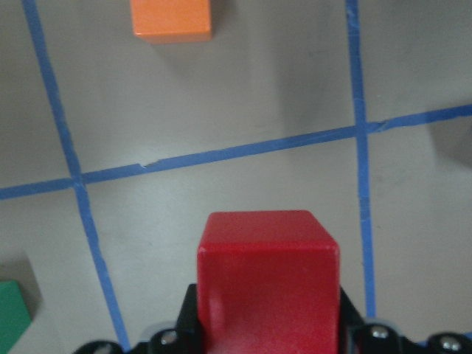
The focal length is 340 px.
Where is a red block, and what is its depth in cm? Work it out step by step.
Position in the image: (268, 284)
Opposite edges: (198, 282), (338, 282)
Apparent span = 338 − 198 = 140 px
Physical span ≈ 4.9 cm
Distance = focal length × physical span ÷ apparent span = 340 × 4.9 ÷ 140 = 11.9 cm
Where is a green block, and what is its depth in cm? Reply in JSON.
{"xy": [15, 320], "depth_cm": 30.0}
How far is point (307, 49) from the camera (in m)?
0.274
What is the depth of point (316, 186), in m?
0.305
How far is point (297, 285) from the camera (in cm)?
11.9
